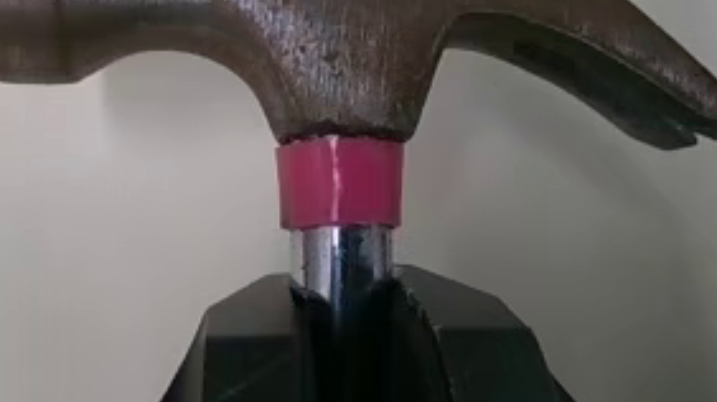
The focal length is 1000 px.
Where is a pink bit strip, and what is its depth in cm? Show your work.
Position in the image: (336, 179)
Opposite edges: (280, 183), (400, 183)
Apparent span = 400 − 280 = 120 px
Real span ≈ 1.2 cm
Distance from the camera = focal length × real span ÷ apparent span = 1000 × 1.2 ÷ 120 = 10.0 cm
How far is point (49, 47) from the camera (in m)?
0.102
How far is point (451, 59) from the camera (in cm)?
13.5
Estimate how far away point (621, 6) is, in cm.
10.1
